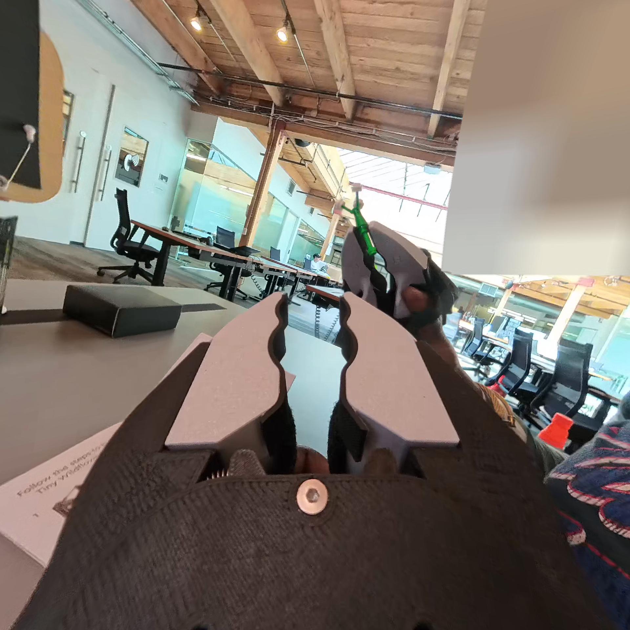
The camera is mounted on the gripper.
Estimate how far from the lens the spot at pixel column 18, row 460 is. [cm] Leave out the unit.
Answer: 17.9
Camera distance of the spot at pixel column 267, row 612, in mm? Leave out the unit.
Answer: 37
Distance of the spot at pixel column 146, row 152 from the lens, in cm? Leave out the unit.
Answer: 449.6
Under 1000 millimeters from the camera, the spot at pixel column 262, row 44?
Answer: nope
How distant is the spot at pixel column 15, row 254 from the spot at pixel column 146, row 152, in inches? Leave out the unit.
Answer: 108.6
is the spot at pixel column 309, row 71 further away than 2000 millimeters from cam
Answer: yep
